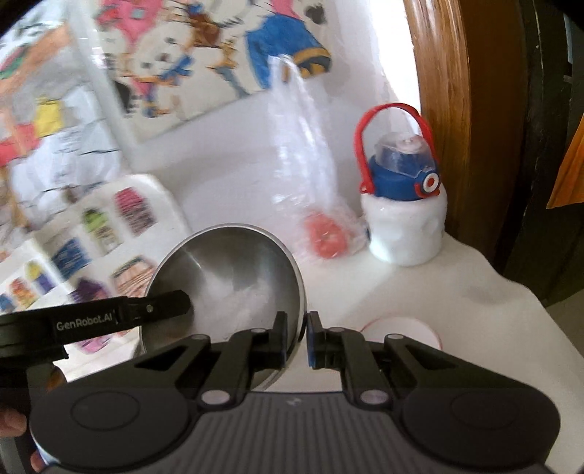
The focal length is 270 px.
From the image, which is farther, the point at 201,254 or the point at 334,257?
the point at 334,257

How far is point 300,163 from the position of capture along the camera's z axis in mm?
266

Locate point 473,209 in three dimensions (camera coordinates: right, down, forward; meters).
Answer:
(0.276, -0.069, 0.351)

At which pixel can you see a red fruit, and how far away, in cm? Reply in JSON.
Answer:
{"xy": [321, 233], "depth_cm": 34.5}

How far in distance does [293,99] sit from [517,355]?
35.4 centimetres

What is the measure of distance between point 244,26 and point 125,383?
336mm

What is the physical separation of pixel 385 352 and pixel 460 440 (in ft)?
0.162

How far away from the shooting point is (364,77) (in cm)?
31.7

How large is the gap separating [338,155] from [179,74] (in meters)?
0.236

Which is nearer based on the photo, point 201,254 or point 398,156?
point 201,254

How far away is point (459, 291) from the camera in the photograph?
0.890 ft

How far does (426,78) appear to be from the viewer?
0.258 metres

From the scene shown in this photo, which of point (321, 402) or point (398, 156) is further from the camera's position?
point (398, 156)

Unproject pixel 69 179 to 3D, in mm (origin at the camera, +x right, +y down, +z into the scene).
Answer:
(-261, -85, 221)

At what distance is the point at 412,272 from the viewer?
0.313 metres

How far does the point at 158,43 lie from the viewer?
19.4cm

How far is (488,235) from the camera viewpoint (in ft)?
1.432

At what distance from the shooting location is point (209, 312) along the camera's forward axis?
0.604 feet
